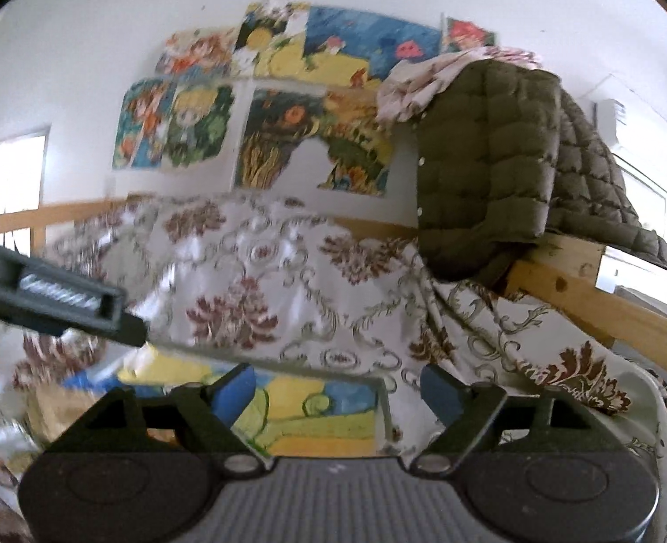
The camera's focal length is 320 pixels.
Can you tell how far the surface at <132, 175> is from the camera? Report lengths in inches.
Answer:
42.6 in
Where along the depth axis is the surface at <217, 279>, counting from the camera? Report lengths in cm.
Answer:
60.7 cm
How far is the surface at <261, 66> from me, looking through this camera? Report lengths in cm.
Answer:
101.7 cm
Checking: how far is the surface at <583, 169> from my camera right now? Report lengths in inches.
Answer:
23.8 in
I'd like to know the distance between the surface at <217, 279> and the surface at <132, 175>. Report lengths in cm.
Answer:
84.5 cm
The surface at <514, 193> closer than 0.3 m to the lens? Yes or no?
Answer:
no
